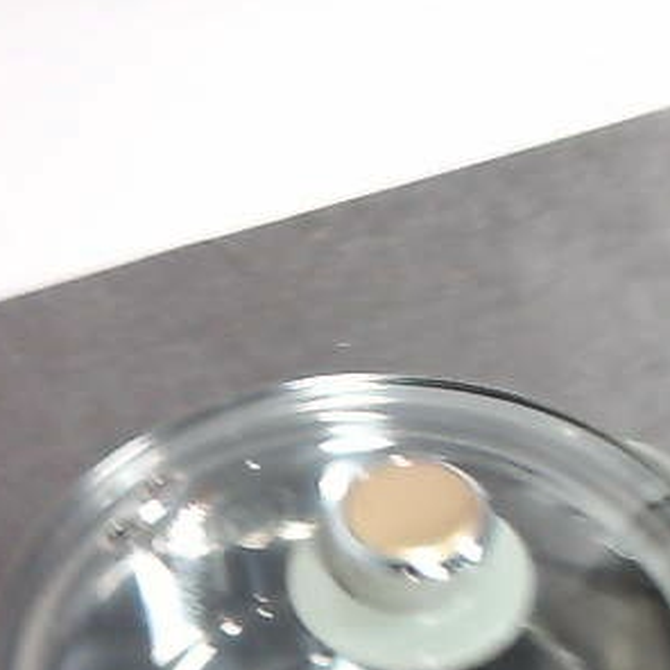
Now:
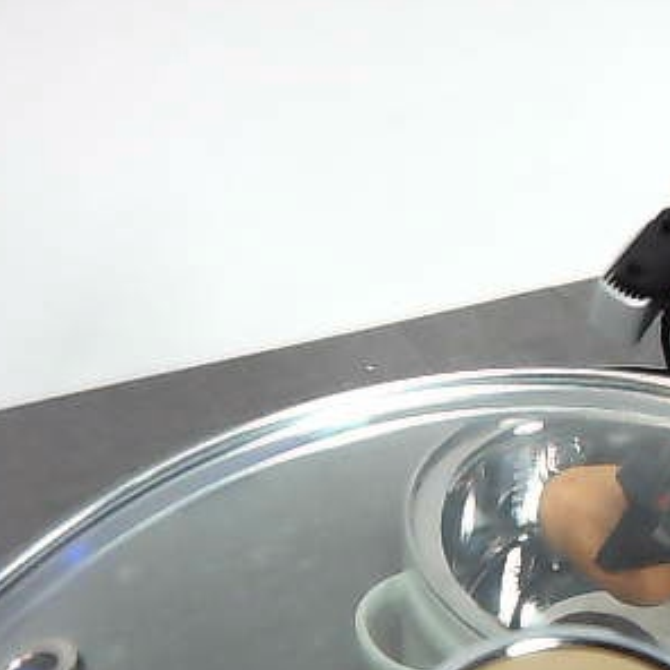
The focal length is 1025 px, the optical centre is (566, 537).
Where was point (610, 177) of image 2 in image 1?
[288, 84]
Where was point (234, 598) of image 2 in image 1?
out of view
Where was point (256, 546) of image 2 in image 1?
out of view
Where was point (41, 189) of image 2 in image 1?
out of view
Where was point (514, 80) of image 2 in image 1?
out of view
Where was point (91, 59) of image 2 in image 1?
out of view
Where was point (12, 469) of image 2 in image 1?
out of view
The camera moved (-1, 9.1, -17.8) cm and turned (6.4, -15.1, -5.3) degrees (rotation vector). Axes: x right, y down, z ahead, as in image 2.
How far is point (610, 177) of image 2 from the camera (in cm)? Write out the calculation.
Match in image 1: (288, 84)
Lens distortion: small
Corrected for the turn = (288, 84) rotated by (-6.4, 15.1, 5.3) degrees = (605, 216)
Parallax in y = 216 - 177 = 39 px
Pixels from centre = 216 - 537 = -321 px
Depth = (focal length * move down - pixels from centre * move ahead) / parallax = (1025 * 9.1 - (-321) * (-17.8)) / 39 = (9327.5 - 5713.8) / 39 = 3613.7 / 39 = 92.7 cm
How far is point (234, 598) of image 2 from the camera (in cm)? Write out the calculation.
Match in image 1: out of view, so can't triangulate
Depth by eye ≈ 18.7 cm
